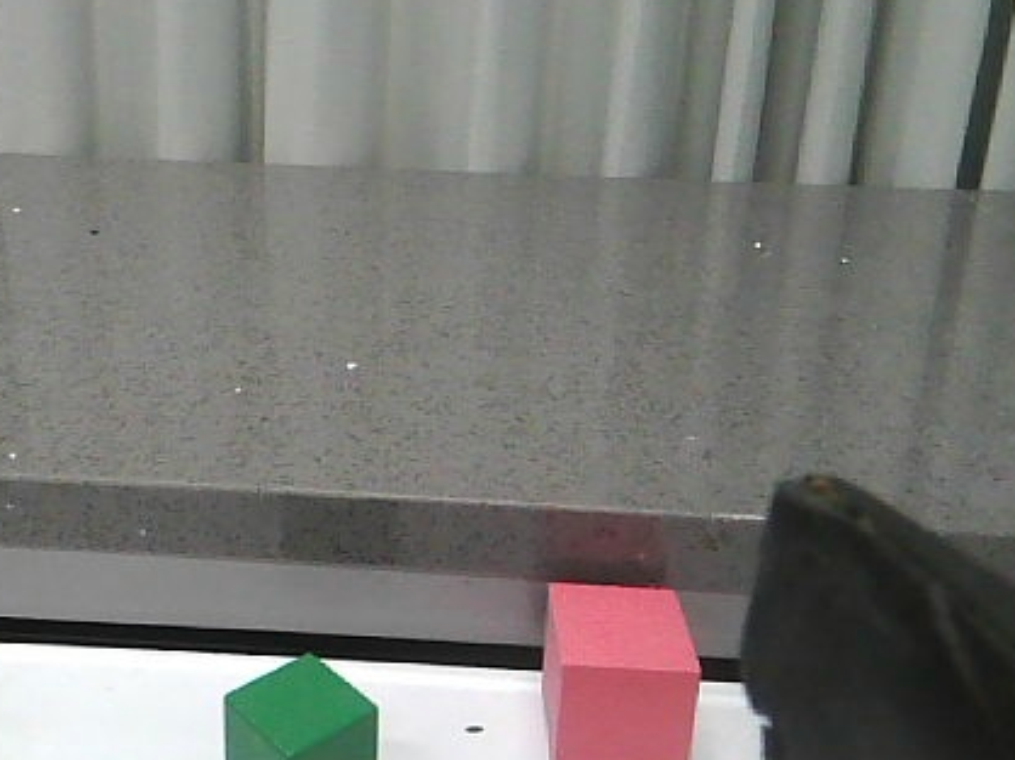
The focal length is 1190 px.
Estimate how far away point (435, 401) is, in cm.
67.7
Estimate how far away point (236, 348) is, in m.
0.747
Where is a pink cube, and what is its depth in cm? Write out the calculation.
Location: (620, 681)
Opposite edges: (544, 679), (699, 685)
Apparent span = √((699 − 544)² + (685 − 679)²) = 155 px
Physical span ≈ 6.7 cm
Distance = focal length × physical span ÷ apparent span = 1190 × 6.7 ÷ 155 = 51.4 cm
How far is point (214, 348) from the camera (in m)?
0.746
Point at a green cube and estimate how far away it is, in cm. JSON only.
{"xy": [299, 729], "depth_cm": 48.9}
